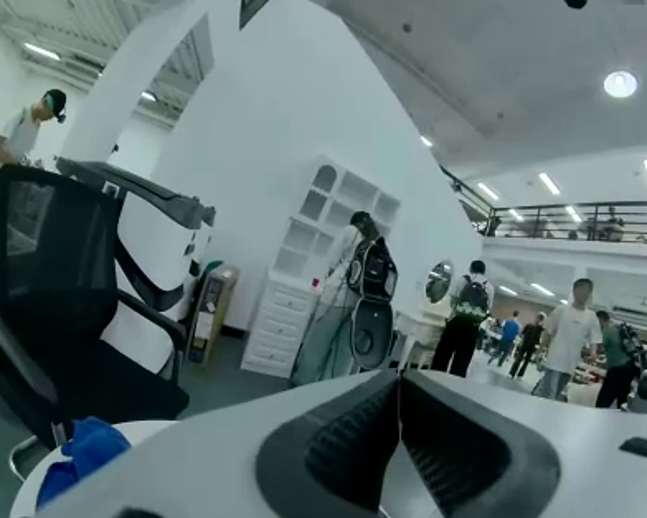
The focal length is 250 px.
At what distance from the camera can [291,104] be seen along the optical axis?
2235mm

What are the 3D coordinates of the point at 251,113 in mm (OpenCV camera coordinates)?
(-727, -1334, 2171)

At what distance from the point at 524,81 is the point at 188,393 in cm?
674.0

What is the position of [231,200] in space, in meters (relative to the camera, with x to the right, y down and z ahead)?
(-0.826, -0.508, 2.228)

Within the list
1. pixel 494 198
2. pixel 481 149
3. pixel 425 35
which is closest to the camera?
pixel 425 35

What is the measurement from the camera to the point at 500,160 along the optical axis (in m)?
5.243

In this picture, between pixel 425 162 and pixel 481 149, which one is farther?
pixel 481 149

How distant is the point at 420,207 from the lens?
8.842 ft

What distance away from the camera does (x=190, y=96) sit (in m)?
3.210

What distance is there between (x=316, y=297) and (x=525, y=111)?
20.127ft

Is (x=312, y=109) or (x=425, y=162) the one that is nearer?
(x=312, y=109)

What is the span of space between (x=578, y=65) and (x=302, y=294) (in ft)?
18.990

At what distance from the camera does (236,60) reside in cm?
207.1

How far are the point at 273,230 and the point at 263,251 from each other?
21.4cm

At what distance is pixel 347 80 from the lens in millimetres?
2328

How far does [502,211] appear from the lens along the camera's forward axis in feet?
17.360

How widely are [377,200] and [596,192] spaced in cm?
648.2

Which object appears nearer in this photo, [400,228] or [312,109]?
[312,109]

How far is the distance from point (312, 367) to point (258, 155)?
1.839 meters

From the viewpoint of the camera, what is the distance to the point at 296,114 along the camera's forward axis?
2.255m

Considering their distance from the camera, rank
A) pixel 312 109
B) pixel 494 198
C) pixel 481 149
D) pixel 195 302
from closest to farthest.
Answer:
pixel 195 302 → pixel 312 109 → pixel 481 149 → pixel 494 198

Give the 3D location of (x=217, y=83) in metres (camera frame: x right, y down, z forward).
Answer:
(-1.091, -1.604, 2.069)

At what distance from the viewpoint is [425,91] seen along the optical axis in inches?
201.00
